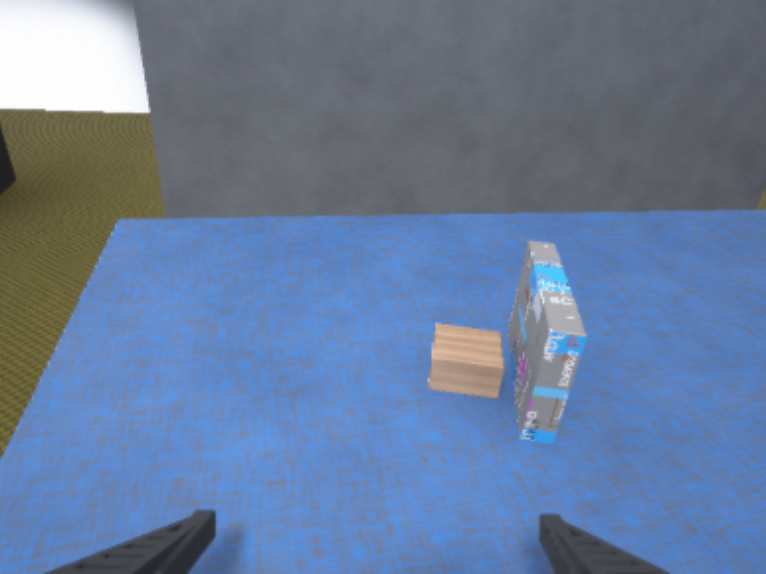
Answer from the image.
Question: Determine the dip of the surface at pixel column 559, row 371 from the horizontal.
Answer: About 90 degrees

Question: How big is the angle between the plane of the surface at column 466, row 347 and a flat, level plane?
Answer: About 0 degrees

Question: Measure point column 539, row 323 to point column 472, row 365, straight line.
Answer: About 1.6 inches

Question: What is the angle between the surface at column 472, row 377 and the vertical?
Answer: About 0 degrees

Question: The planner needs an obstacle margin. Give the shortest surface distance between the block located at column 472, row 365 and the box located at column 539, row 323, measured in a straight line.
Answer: About 0.4 inches

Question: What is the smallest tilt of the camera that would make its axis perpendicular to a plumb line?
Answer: About 29 degrees

